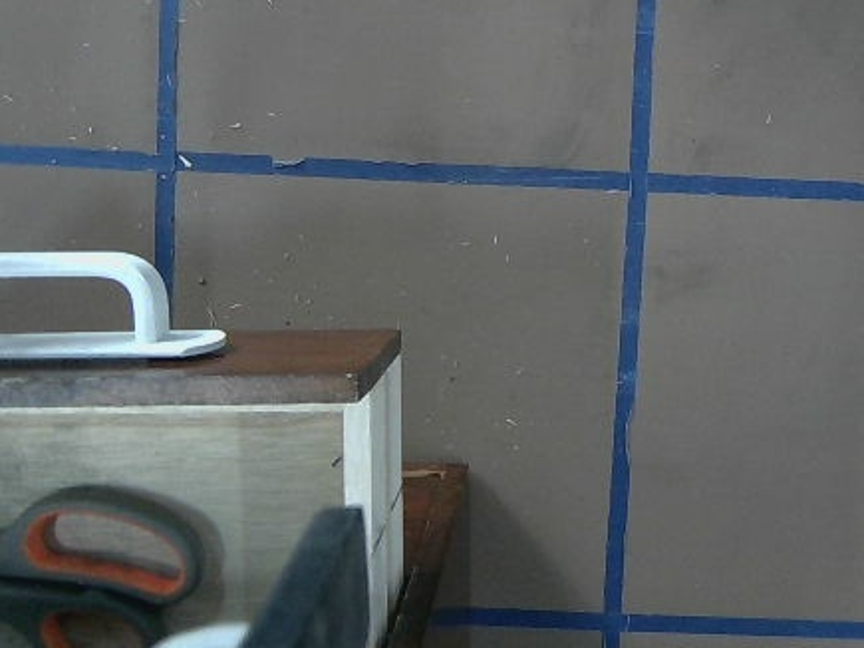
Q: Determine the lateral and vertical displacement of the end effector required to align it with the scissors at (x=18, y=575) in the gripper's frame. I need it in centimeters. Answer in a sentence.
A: In the gripper frame, pointing the fingers straight at the scissors at (x=18, y=575) calls for a shift of 20.4 centimeters to the left and 9.1 centimeters down.
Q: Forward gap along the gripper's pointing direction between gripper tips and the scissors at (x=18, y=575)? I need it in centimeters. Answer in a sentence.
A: To be level with the scissors at (x=18, y=575), the gripper must still advance 14.4 centimeters.
